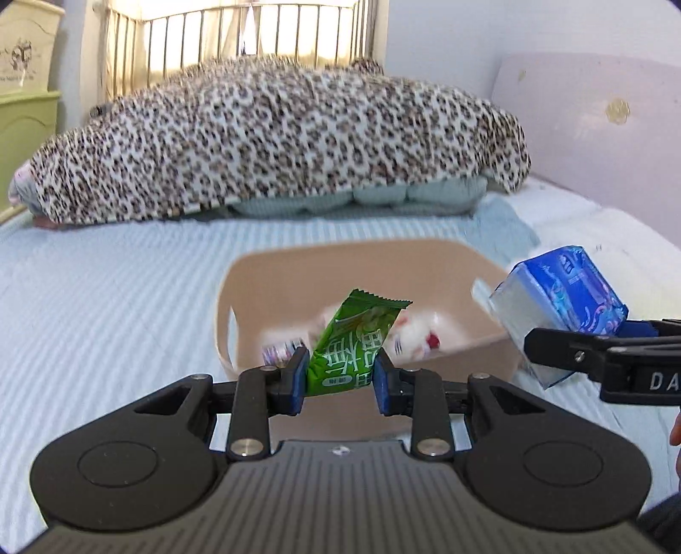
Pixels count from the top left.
1. At which pixel can you see a leopard blanket, and how far away, in centimeters?
(264, 141), 64.5 cm
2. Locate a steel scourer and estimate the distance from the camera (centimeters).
no steel scourer visible
3. How far into the scene is the beige basket at (256, 273), counting from the camera?
approximately 36.5 cm
